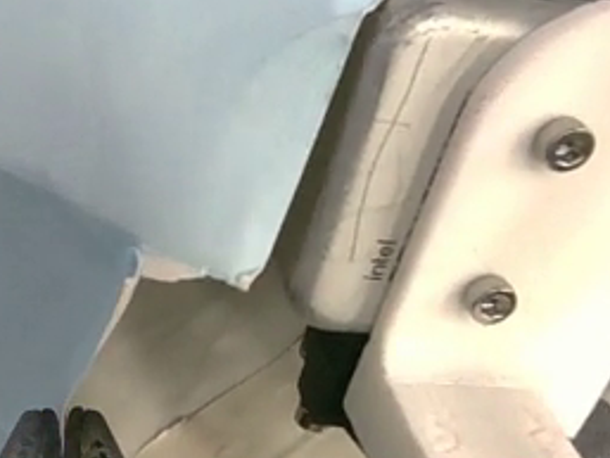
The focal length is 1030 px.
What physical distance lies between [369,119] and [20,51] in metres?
0.053

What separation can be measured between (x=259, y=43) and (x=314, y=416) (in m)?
0.046

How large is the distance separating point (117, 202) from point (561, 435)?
59mm

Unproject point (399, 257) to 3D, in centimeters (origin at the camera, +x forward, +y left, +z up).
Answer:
(12.2, -1.0, -0.3)

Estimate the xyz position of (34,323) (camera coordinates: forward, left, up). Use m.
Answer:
(0.141, 0.038, -0.013)

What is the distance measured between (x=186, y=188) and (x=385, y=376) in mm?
32

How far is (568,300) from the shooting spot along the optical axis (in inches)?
4.99

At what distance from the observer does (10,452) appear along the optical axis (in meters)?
0.119

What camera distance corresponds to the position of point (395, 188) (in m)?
0.118

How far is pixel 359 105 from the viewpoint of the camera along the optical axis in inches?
4.58

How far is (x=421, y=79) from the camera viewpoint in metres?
0.111

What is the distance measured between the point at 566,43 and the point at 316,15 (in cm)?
2.5

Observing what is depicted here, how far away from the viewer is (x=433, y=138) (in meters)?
0.116

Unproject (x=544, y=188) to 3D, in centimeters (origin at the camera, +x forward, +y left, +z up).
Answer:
(11.9, -2.5, 0.4)

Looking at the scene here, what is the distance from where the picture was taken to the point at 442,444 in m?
0.115

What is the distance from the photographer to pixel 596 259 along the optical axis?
125 millimetres

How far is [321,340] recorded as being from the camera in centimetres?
12.8
